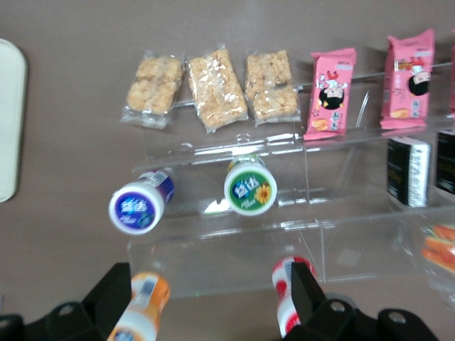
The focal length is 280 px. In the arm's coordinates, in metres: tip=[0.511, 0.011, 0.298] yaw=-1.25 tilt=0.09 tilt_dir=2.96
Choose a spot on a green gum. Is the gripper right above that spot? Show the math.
Green gum: at (250, 187)
Going straight down, the gripper lands at: (227, 195)
Gap right in the picture: about 0.025 m
Gap up in the picture: about 0.009 m
Picture right, in the arm's axes = (cos(yaw), sin(yaw)) = (cos(-1.25), sin(-1.25)) = (0.315, -0.949)
Picture up, in the arm's axes = (-sin(yaw), cos(yaw)) = (0.949, 0.315)
Move = gap right * picture right + gap up * picture up = 0.025 * (0.315, -0.949) + 0.009 * (0.949, 0.315) = (0.016, -0.021) m
New position = tip + move = (0.511, 0.011) + (0.016, -0.021) = (0.527, -0.010) m
Distance to move = sqrt(0.016^2 + (-0.021)^2) = 0.026 m
Lined up (within 0.02 m)? 0.026 >= 0.02, so no
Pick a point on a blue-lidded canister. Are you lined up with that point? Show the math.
Blue-lidded canister: at (138, 206)
Going straight down, the gripper lands at: (227, 195)
Gap right in the picture: about -0.094 m
Gap up in the picture: about -0.010 m
Picture right, in the arm's axes = (cos(yaw), sin(yaw)) = (cos(-1.25), sin(-1.25)) = (0.315, -0.949)
Picture up, in the arm's axes = (-sin(yaw), cos(yaw)) = (0.949, 0.315)
Move = gap right * picture right + gap up * picture up = -0.094 * (0.315, -0.949) + (-0.010) * (0.949, 0.315) = (-0.039, 0.086) m
New position = tip + move = (0.511, 0.011) + (-0.039, 0.086) = (0.472, 0.097) m
Distance to move = sqrt((-0.039)^2 + 0.086^2) = 0.094 m
Lined up (within 0.02 m)? 0.094 >= 0.02, so no
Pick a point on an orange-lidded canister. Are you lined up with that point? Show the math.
Orange-lidded canister: at (143, 309)
Going straight down, the gripper lands at: (227, 195)
Gap right in the picture: about -0.084 m
Gap up in the picture: about -0.105 m
Picture right, in the arm's axes = (cos(yaw), sin(yaw)) = (cos(-1.25), sin(-1.25)) = (0.315, -0.949)
Picture up, in the arm's axes = (-sin(yaw), cos(yaw)) = (0.949, 0.315)
Move = gap right * picture right + gap up * picture up = -0.084 * (0.315, -0.949) + (-0.105) * (0.949, 0.315) = (-0.126, 0.047) m
New position = tip + move = (0.511, 0.011) + (-0.126, 0.047) = (0.385, 0.058) m
Distance to move = sqrt((-0.126)^2 + 0.047^2) = 0.134 m
Lined up (within 0.02 m)? 0.134 >= 0.02, so no
